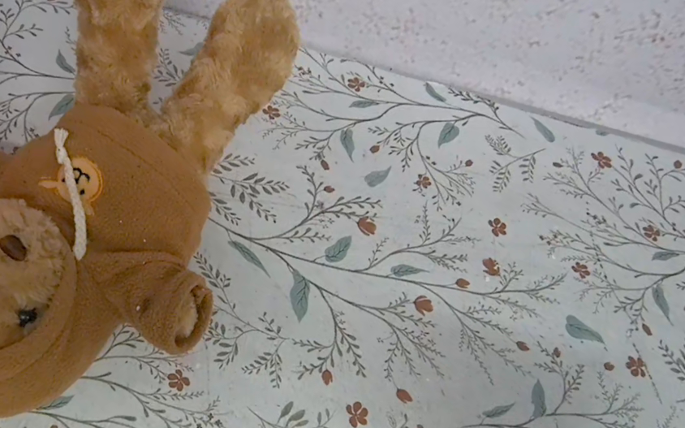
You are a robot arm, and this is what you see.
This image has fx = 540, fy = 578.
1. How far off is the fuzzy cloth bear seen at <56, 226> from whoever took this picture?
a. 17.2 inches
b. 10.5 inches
b
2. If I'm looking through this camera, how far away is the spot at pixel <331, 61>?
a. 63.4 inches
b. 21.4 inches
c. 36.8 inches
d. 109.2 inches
b
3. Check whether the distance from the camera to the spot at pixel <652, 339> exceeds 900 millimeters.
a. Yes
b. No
b
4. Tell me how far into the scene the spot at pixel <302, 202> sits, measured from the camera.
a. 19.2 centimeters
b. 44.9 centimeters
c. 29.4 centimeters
b
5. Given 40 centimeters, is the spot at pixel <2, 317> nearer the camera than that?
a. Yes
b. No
a
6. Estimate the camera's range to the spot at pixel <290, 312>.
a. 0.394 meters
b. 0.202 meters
a
